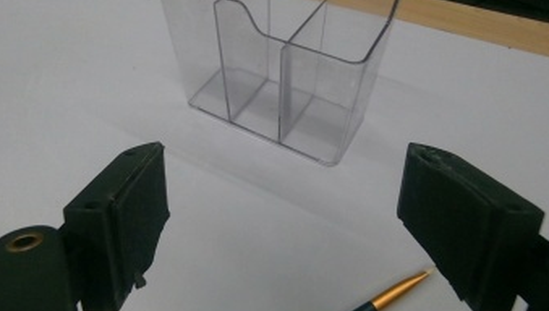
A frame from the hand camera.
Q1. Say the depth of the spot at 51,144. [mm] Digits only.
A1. 248

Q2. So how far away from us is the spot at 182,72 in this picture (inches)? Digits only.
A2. 10

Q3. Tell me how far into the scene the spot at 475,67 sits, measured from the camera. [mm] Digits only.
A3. 306

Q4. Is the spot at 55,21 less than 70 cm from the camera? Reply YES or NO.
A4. YES

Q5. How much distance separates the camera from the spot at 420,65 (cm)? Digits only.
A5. 31

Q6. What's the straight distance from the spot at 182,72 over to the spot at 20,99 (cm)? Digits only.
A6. 15

